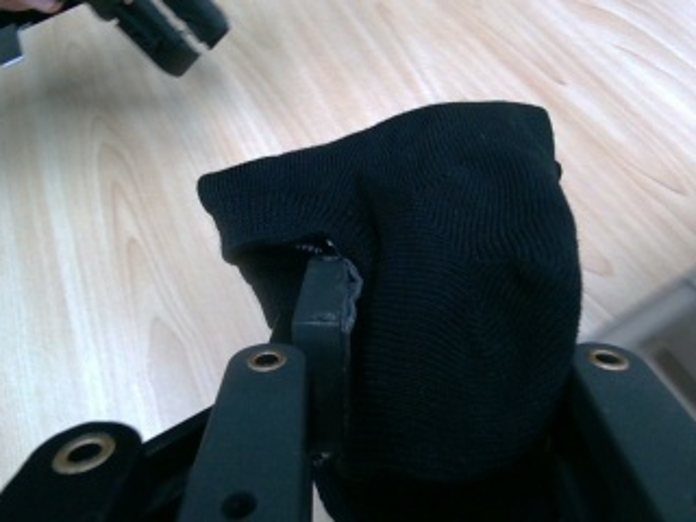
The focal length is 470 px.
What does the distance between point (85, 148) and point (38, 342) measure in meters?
0.139

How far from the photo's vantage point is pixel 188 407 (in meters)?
0.243

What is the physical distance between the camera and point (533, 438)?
68 millimetres

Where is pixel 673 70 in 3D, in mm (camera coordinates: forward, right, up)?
(279, 200, 117)

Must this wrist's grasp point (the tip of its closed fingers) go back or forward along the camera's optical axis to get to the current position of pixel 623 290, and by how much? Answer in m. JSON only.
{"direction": "forward", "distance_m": 0.116}

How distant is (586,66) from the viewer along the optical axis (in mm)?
292

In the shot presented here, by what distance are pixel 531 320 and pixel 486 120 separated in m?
0.039

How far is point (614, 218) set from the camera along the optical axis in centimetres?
24.5

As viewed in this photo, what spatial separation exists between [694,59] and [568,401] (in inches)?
12.34

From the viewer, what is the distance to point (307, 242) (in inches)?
3.35

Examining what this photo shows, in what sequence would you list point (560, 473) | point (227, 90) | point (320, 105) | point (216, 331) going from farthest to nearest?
1. point (227, 90)
2. point (320, 105)
3. point (216, 331)
4. point (560, 473)

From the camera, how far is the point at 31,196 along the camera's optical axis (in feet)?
1.074

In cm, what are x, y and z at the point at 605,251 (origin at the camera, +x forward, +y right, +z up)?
(23.8, 13.4, 0.5)

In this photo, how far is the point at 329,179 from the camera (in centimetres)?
8.9

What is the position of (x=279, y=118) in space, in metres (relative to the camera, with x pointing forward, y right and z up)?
(0.318, -0.045, 0.095)

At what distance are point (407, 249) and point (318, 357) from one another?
0.022 meters

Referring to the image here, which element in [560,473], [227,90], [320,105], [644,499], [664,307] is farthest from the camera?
[227,90]

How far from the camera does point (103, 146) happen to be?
1.104ft

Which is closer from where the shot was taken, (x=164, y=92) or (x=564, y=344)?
(x=564, y=344)

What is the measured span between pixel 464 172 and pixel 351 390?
0.134ft

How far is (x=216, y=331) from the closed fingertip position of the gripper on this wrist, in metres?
0.172

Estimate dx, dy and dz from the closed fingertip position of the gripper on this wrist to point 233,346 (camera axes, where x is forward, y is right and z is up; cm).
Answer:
(14.1, -7.4, -3.9)

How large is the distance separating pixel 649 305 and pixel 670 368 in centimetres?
8.6

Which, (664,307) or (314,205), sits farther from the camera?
(664,307)

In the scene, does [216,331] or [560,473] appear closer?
[560,473]

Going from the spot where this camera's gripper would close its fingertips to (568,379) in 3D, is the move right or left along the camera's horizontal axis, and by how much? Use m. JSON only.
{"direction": "right", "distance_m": 0.019}

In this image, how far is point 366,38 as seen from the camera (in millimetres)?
338
